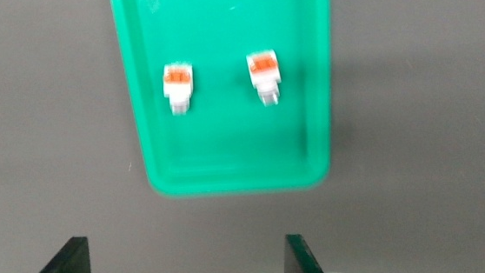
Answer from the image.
<question>How far forward along the gripper's pointing direction does the green tray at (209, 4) sit relative to the gripper's fingertips?
[A] 15.5 cm
[B] 54.8 cm
[C] 29.1 cm
[D] 8.2 cm</question>
<answer>[C]</answer>
<question>Move the end effector until it points at the green tray — how far in each direction, sideways and vertical?
[A] 1.0 cm right, 20.1 cm down
[B] 1.0 cm right, 20.1 cm up</question>
<answer>[B]</answer>
